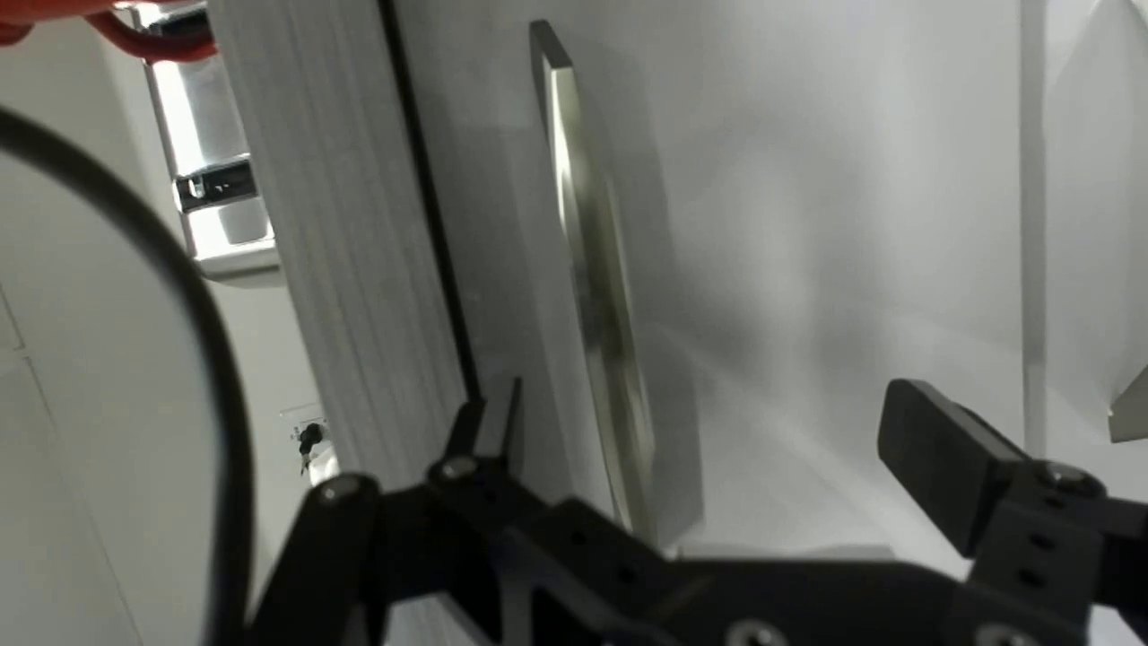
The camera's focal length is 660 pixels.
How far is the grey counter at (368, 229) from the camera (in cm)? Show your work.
Physical span ~ 3.6 cm
Endpoints: (279, 251), (424, 217)
Span in pixels = sqrt((424 - 279)**2 + (251 - 217)**2) = 149 px
Distance = focal length * physical span / span in pixels = 660 * 3.6 / 149 = 15.9 cm
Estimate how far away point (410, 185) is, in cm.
16.4
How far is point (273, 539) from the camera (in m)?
0.814
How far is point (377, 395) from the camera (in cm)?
17.2
